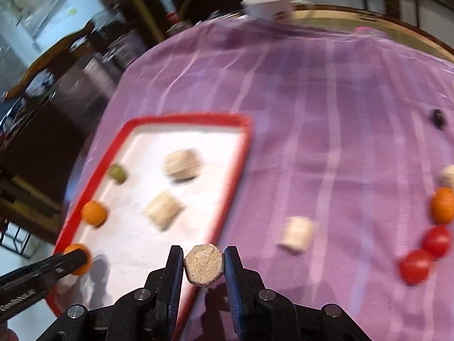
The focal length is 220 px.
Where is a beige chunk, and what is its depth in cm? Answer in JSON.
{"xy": [203, 264], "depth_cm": 11.6}
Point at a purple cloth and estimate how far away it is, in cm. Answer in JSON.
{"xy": [348, 152], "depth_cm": 18.8}
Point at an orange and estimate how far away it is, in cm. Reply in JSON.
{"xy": [93, 212], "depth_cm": 25.7}
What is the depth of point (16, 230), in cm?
171.3
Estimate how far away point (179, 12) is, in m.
1.36
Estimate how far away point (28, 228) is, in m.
1.01
